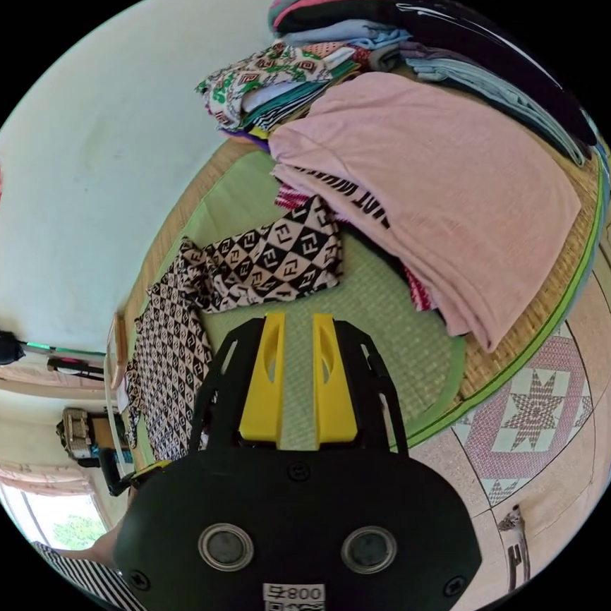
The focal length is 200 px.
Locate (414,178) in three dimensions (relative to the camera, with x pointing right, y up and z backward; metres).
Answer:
(0.104, 0.122, -0.152)

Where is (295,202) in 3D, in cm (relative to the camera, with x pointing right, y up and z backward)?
(-1.4, 14.8, -26.6)

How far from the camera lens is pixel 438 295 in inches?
5.27

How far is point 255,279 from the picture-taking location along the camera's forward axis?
0.895 ft

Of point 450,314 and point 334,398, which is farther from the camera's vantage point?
point 450,314

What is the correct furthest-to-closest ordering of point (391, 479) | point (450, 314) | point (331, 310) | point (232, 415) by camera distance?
point (331, 310) → point (450, 314) → point (232, 415) → point (391, 479)

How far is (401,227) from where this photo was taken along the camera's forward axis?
15.0 centimetres

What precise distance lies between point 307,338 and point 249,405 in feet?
0.520

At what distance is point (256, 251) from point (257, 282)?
1.99 inches

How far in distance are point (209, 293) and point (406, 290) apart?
0.995 ft

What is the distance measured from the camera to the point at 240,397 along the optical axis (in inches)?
2.61

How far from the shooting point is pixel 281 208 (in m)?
0.293

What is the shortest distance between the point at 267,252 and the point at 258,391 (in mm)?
225

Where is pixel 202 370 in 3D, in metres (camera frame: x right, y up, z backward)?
(-0.184, -0.114, -0.312)

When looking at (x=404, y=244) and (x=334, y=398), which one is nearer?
(x=334, y=398)

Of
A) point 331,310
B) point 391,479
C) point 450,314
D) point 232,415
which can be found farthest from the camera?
point 331,310

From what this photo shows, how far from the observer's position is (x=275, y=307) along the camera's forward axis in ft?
0.835

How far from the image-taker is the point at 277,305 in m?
0.253

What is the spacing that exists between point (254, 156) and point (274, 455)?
0.547 metres

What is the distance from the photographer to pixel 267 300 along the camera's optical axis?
249 millimetres

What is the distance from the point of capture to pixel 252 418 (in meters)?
0.061

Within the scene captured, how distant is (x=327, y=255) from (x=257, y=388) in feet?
0.579

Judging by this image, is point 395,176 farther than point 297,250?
No
